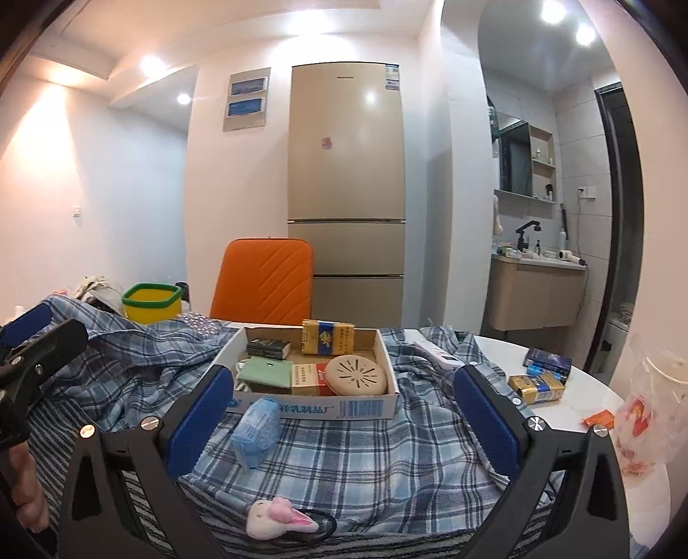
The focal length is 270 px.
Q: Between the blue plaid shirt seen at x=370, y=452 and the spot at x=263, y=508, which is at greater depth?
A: The blue plaid shirt seen at x=370, y=452 is further away.
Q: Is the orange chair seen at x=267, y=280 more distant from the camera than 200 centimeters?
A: No
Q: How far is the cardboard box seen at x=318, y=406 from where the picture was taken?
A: About 27.5 centimeters.
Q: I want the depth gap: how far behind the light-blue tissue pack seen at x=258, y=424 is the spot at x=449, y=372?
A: Close to 10.4 centimeters.
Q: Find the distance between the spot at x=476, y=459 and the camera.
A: 20.2 centimeters from the camera.
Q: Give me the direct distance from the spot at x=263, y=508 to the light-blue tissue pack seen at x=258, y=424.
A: About 10.1 centimeters.
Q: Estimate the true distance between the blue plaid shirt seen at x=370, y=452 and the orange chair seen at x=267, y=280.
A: 61.1 centimeters or so.
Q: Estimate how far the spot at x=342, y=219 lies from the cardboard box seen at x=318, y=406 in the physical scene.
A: Just about 94.2 centimeters.
